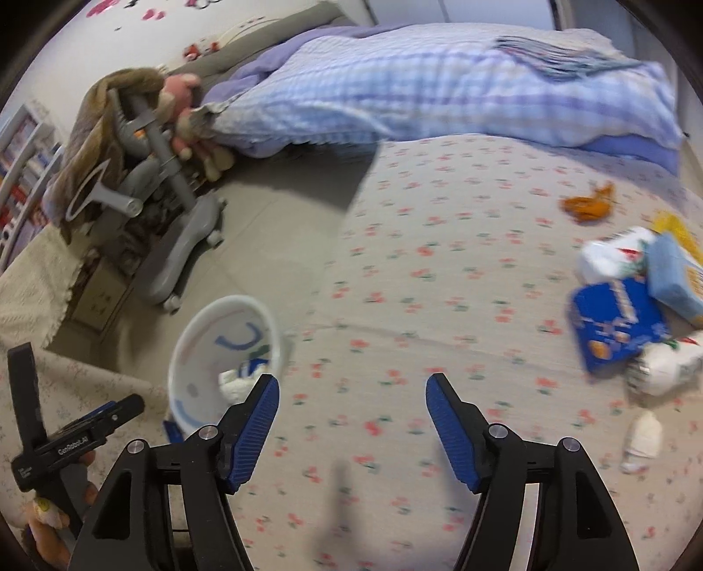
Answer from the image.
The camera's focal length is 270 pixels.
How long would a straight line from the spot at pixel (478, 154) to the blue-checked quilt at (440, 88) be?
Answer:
approximately 17.6 cm
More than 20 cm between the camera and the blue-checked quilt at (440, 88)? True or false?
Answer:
true
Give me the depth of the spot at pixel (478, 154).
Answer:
approximately 27.7 cm
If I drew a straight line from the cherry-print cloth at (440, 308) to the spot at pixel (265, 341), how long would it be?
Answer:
approximately 30.2 cm
